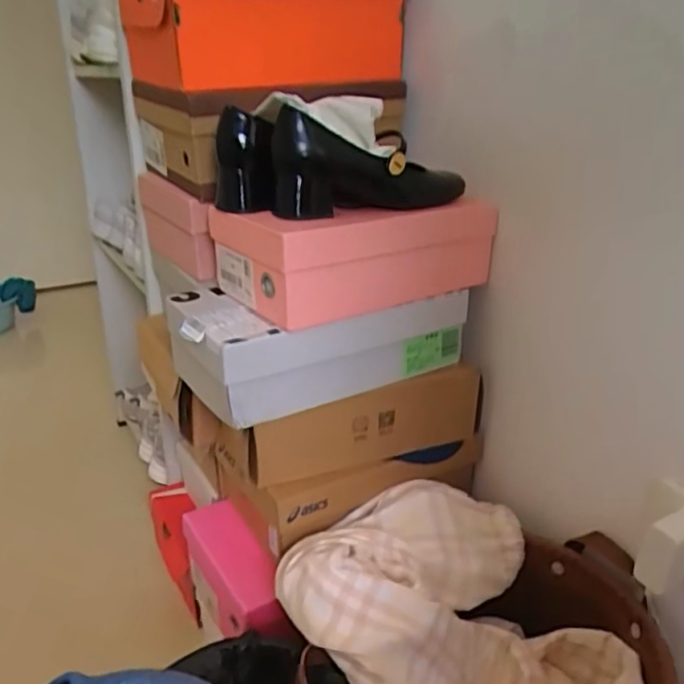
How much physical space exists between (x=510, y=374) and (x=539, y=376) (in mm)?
50

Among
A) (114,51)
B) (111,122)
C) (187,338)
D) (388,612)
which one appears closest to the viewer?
(388,612)

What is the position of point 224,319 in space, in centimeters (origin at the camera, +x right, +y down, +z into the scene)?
(-12.3, -2.4, 64.6)

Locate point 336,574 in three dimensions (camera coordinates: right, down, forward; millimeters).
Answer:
(-5, 217, 576)

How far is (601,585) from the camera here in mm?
677

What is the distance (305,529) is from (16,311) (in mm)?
1988

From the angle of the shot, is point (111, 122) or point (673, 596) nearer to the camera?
point (673, 596)

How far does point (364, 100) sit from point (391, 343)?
1.017ft

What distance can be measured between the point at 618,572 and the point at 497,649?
158 mm

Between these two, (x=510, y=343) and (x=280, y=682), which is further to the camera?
(x=510, y=343)

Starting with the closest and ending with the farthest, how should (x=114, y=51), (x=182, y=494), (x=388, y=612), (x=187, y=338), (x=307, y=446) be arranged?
(x=388, y=612), (x=187, y=338), (x=307, y=446), (x=114, y=51), (x=182, y=494)

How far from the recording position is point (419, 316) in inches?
28.31

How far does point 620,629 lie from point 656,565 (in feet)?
0.400

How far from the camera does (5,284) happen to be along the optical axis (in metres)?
2.188

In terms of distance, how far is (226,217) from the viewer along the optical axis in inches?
26.86

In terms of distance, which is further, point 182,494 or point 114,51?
point 182,494

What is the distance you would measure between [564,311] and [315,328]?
528 mm

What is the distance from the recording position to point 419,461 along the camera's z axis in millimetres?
783

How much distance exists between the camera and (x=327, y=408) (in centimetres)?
69.7

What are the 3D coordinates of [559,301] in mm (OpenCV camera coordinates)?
(347, -65, 986)

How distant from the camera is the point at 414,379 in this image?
743 mm

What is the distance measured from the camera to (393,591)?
0.588 metres

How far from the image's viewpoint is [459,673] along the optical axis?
60.2cm
